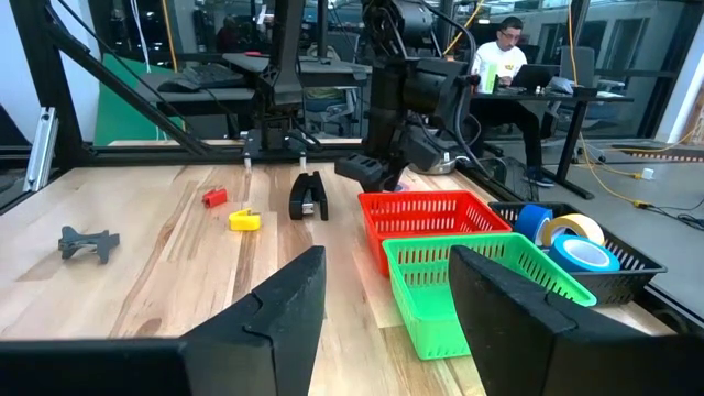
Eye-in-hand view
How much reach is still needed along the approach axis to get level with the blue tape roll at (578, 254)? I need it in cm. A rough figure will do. 21
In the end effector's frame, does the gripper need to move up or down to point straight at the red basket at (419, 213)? down
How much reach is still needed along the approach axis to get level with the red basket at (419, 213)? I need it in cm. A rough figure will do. 34
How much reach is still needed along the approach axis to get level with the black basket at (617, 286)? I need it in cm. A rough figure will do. 19
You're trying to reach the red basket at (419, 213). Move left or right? right
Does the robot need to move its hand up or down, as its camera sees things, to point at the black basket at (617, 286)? down
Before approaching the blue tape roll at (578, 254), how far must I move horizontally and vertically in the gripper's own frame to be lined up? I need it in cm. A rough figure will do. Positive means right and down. (21, 12)
